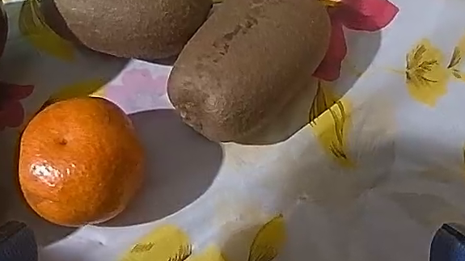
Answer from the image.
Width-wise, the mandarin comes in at 0.04m.
